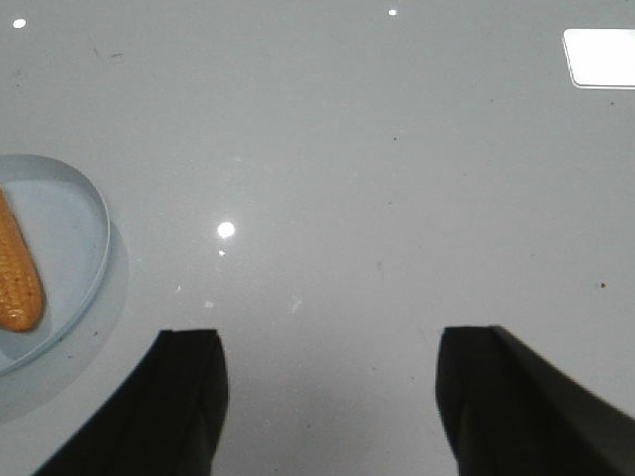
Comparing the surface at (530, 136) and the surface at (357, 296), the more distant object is the surface at (530, 136).
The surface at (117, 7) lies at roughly 54 centimeters from the camera.
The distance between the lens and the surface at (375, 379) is 34 centimeters.
